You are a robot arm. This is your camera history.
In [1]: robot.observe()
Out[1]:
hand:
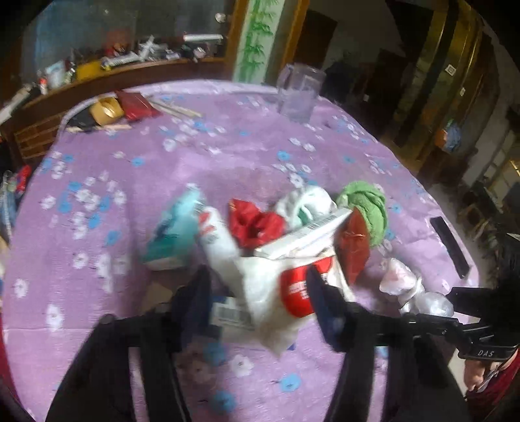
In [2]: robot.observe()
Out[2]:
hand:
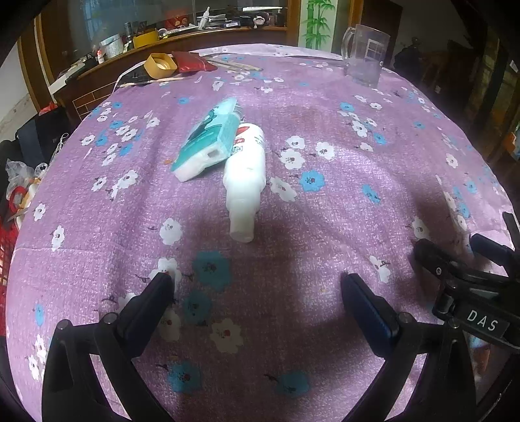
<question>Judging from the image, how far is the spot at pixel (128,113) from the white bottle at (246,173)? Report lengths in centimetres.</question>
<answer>27.1</answer>
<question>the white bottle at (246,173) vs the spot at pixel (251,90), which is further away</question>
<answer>spot at pixel (251,90)</answer>
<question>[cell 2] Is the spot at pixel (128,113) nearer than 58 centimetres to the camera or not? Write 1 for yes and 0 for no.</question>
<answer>1</answer>
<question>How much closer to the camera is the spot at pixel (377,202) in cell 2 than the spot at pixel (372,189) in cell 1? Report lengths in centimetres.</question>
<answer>7.2</answer>
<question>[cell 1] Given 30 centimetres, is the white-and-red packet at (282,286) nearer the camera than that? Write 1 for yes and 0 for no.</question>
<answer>1</answer>
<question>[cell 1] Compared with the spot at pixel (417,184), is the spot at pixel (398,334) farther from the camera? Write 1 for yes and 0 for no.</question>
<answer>0</answer>
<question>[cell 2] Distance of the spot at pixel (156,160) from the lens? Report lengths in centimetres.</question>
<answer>16.7</answer>
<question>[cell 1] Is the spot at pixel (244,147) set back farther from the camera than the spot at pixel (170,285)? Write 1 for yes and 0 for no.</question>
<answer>1</answer>
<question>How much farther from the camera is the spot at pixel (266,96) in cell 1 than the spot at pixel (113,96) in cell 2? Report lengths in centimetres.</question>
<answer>25.3</answer>
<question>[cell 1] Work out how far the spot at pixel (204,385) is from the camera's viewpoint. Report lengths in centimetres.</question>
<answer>11.5</answer>
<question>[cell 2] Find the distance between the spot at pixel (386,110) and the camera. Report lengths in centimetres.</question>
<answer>26.2</answer>
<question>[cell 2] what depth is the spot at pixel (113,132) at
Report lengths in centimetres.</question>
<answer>21.1</answer>
